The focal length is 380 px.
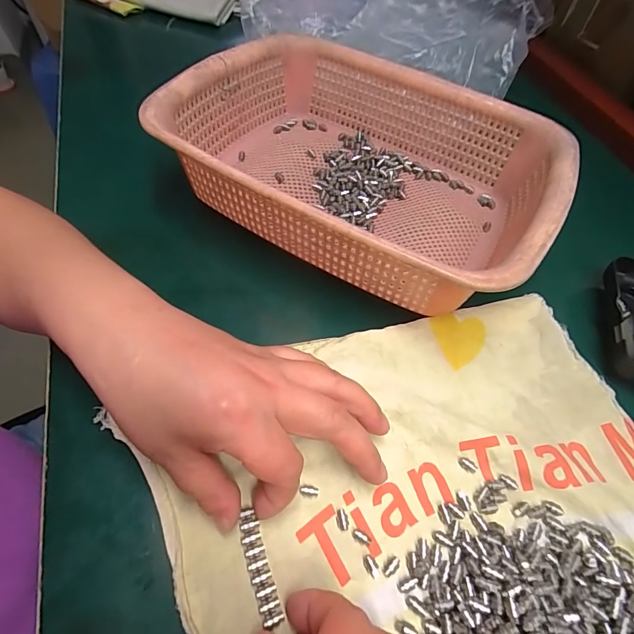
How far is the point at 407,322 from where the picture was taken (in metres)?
0.265

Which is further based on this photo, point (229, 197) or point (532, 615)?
point (229, 197)

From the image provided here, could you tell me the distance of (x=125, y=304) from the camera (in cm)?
18.9

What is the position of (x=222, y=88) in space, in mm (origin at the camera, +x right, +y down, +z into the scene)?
(-81, -196, 324)

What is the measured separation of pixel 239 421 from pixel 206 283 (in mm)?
152

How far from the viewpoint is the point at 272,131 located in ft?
1.268

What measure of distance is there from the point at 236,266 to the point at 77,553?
0.201 m

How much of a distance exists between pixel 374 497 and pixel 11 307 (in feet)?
0.750

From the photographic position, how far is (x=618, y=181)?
476mm

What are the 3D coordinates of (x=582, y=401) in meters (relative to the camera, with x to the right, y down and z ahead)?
(0.179, 0.057, 0.255)

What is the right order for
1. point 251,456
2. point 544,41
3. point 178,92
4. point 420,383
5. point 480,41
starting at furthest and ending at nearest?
point 544,41 > point 480,41 > point 178,92 > point 420,383 > point 251,456

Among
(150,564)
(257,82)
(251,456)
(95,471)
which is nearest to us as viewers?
(251,456)

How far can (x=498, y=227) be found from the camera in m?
0.323

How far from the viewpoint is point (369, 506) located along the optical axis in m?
0.210

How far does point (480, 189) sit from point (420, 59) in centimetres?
16.4

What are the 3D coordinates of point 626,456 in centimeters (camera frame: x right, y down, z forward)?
(19.5, 8.8, 23.7)

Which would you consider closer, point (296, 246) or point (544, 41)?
point (296, 246)

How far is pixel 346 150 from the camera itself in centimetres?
37.5

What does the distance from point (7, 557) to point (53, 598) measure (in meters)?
0.029

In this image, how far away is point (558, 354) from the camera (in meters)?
0.272

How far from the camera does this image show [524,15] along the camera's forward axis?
15.27 inches

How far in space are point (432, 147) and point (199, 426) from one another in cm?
33.2

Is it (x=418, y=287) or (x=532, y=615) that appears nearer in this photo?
(x=532, y=615)
